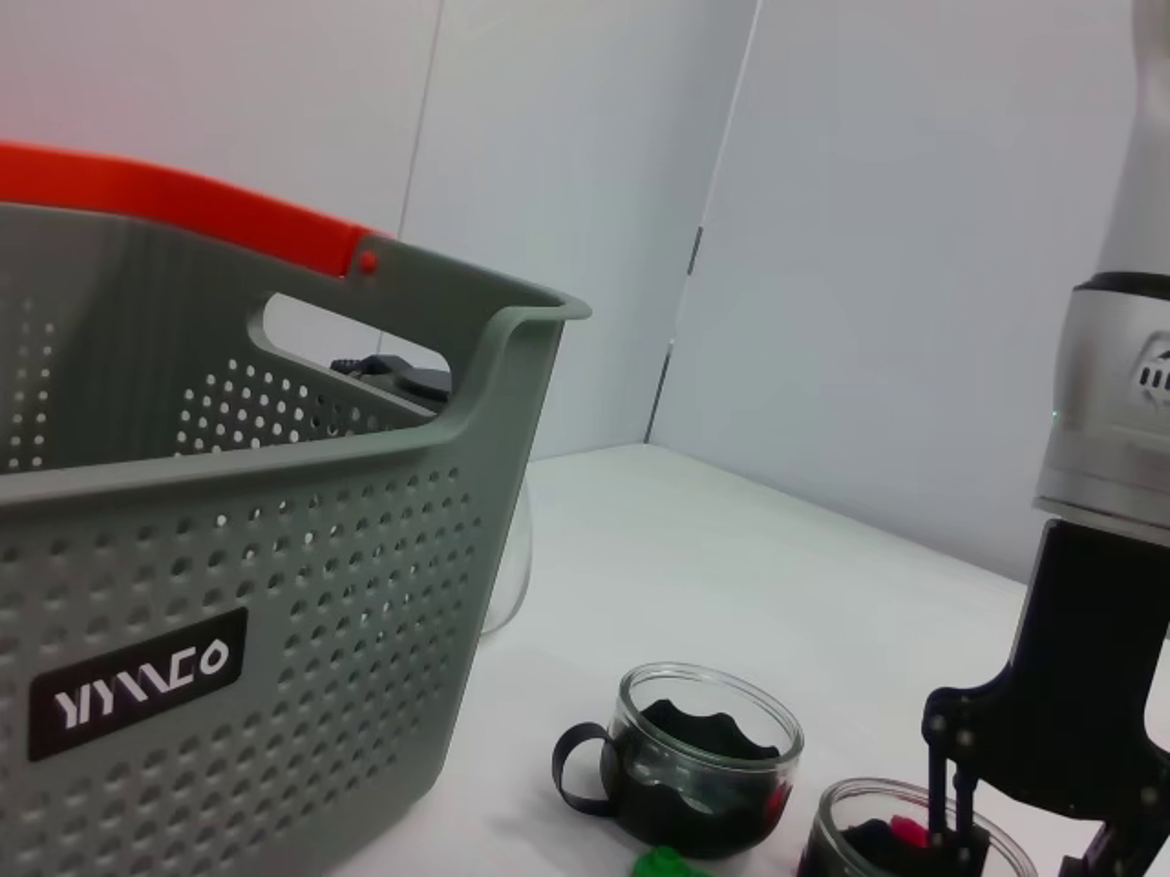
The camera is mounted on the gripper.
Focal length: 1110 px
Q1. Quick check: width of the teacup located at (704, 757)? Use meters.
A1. Best guess: 0.072 metres.

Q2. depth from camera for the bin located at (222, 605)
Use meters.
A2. Depth: 0.274 metres.

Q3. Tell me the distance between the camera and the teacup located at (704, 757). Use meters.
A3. That's 0.406 metres.

